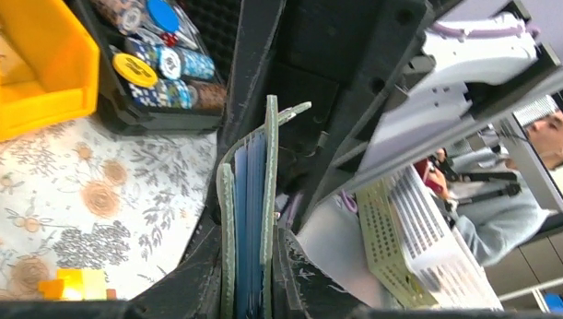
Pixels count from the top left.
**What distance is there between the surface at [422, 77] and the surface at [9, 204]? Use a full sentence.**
A straight line from the surface at [422, 77] to the surface at [9, 204] would be 366 millimeters long.

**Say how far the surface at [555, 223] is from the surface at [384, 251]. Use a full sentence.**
Between the surface at [555, 223] and the surface at [384, 251], the distance is 4291 millimeters.

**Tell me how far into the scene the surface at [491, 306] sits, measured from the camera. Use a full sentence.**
From the lens, the surface at [491, 306] is about 813 millimeters away.

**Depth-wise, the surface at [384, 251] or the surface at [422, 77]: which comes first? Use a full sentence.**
Comparing the surface at [384, 251] with the surface at [422, 77], the nearer to the camera is the surface at [422, 77].

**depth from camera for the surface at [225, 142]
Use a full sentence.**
Relative to the camera, the surface at [225, 142] sits at a depth of 188 millimeters.

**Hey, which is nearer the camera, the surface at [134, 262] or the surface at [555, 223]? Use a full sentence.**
From the camera's viewpoint, the closer of the surface at [134, 262] and the surface at [555, 223] is the surface at [134, 262].

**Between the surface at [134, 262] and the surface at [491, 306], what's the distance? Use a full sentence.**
The distance from the surface at [134, 262] to the surface at [491, 306] is 748 millimeters.

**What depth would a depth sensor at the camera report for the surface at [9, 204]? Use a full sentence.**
In this image, the depth of the surface at [9, 204] is roughly 307 millimeters.

